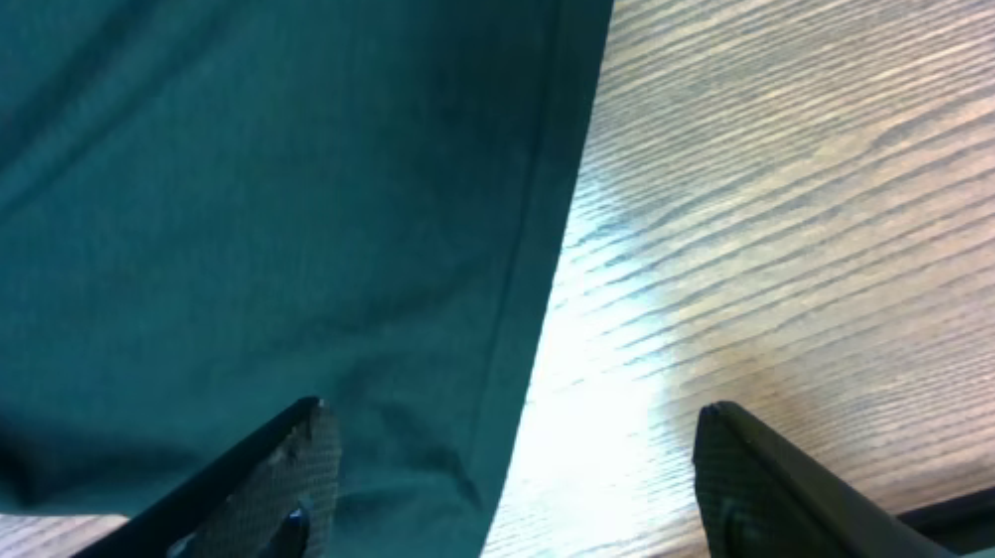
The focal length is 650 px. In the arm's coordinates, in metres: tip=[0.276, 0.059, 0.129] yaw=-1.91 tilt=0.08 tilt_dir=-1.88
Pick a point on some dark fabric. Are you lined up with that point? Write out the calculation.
Dark fabric: pixel (245, 48)
Going straight down, the gripper lands at: (486, 133)
Offset right in the image ≈ -0.076 m
Offset up in the image ≈ 0.030 m
Image right, in the arm's axes = (cos(yaw), sin(yaw)) = (cos(-1.91), sin(-1.91)) = (-0.333, -0.943)
Image up, in the arm's axes = (-sin(yaw), cos(yaw)) = (0.943, -0.333)
Move = offset right × image right + offset up × image up = -0.076 × (-0.333, -0.943) + 0.030 × (0.943, -0.333) = (0.054, 0.062) m
Goal = tip + move = (0.276, 0.059) + (0.054, 0.062) = (0.330, 0.121) m
Distance to move = √(0.054² + 0.062²) = 0.082 m
Lined up (within 0.02 m)? 0.082 ≥ 0.02, so no
